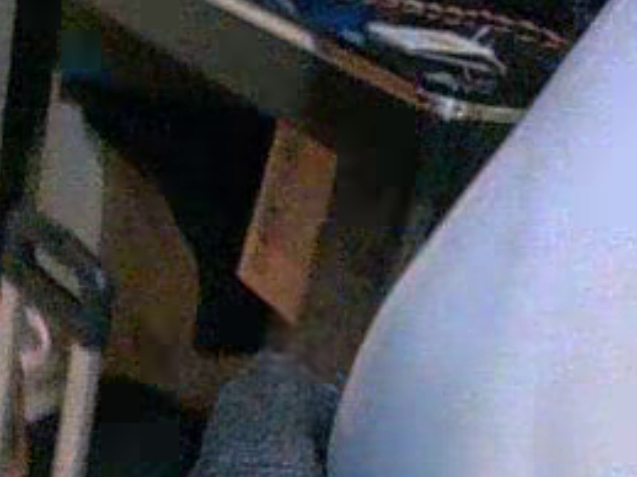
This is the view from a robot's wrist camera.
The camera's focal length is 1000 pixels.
<question>How far from the camera would you say the spot at pixel [389, 345] is (m)? Use a full sentence.</question>
<answer>Seen from the camera, the spot at pixel [389, 345] lies at a depth of 0.070 m.</answer>
<question>I'd like to know the distance between the spot at pixel [111, 210] and the spot at pixel [30, 47]. (in m) Use a full sentence.</question>
<answer>The distance separating the spot at pixel [111, 210] and the spot at pixel [30, 47] is roughly 0.253 m.</answer>
<question>Is the spot at pixel [57, 165] further back in the scene than the spot at pixel [525, 259]?</question>
<answer>yes</answer>
<question>How much distance separates the camera from the spot at pixel [596, 458] (m)? Use a full sentence.</question>
<answer>The spot at pixel [596, 458] is at a depth of 0.064 m.</answer>
